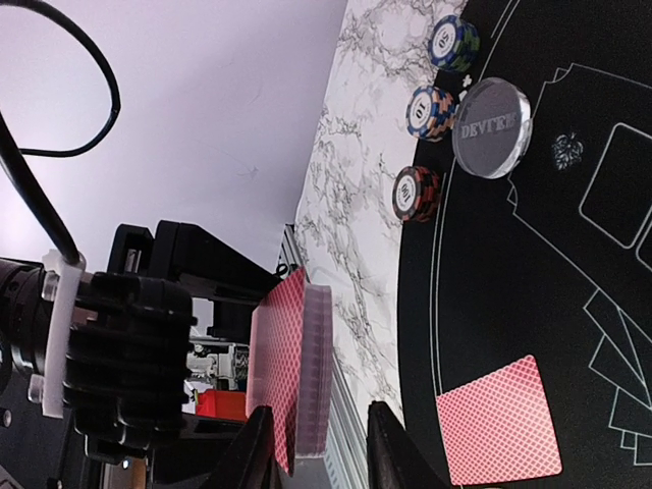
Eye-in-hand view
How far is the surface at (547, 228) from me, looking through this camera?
14.6 centimeters
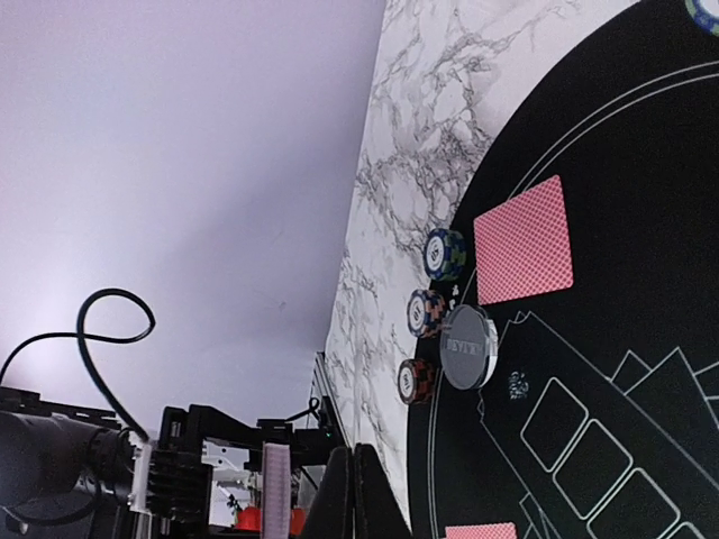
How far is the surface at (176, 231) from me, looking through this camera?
61.9 centimeters
